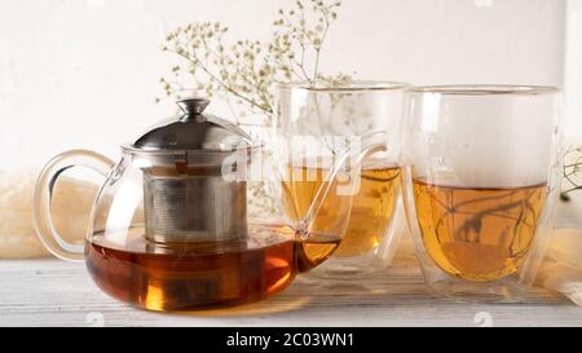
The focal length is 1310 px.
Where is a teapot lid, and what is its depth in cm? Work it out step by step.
Pixel: (194, 132)
Endpoints: (136, 140), (247, 133)
Apparent size = √((247 - 136)² + (140 - 133)²) = 111 px
Actual size ≈ 6.3 cm
Depth = focal length × actual size / apparent size = 1310 × 6.3 / 111 = 74.4 cm
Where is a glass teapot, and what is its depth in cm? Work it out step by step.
Pixel: (197, 215)
Endpoints: (36, 223), (349, 210)
Apparent size = √((349 - 36)² + (223 - 210)²) = 313 px
Actual size ≈ 17.8 cm
Depth = focal length × actual size / apparent size = 1310 × 17.8 / 313 = 74.5 cm
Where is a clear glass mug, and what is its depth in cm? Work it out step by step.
Pixel: (483, 184)
Endpoints: (477, 298), (485, 85)
Apparent size = √((485 - 477)² + (298 - 85)²) = 213 px
Actual size ≈ 12.3 cm
Depth = focal length × actual size / apparent size = 1310 × 12.3 / 213 = 75.6 cm
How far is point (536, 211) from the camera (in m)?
0.765
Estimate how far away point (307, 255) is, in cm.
77.4
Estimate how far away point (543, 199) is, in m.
0.768
